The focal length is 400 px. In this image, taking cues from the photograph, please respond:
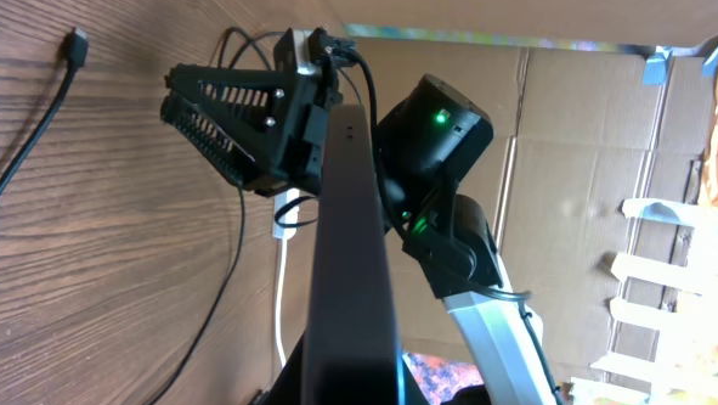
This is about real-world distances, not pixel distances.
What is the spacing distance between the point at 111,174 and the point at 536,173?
35.79 inches

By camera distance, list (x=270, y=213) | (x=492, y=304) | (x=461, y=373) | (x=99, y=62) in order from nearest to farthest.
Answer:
(x=99, y=62), (x=492, y=304), (x=270, y=213), (x=461, y=373)

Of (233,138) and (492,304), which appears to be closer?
(233,138)

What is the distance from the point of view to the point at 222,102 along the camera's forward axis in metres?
0.247

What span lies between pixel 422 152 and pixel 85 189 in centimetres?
25.8

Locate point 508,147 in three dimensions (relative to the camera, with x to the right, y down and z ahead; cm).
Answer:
(36.7, -13.4, 97.3)

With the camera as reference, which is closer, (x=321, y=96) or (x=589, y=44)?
(x=321, y=96)

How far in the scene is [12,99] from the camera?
23.7 centimetres

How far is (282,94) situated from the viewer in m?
0.260

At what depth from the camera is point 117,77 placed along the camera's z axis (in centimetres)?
31.1

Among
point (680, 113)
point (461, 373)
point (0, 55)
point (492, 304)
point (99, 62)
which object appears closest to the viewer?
point (0, 55)

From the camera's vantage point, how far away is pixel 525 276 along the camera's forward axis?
0.996m

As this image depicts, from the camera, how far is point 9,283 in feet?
0.816

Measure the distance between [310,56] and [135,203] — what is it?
20.4cm

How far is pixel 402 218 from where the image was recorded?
33.0cm

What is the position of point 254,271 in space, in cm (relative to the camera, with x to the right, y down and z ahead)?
(-16.5, 11.0, 62.3)

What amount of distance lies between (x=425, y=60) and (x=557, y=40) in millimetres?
297

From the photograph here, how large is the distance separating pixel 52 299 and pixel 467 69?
0.936 metres

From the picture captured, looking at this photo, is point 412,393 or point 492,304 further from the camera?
point 492,304

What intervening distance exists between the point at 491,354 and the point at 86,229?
360mm

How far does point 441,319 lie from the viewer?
1.043 meters

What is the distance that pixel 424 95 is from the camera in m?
0.291

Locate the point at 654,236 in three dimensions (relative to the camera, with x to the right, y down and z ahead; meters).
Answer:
(0.697, 0.080, 0.933)
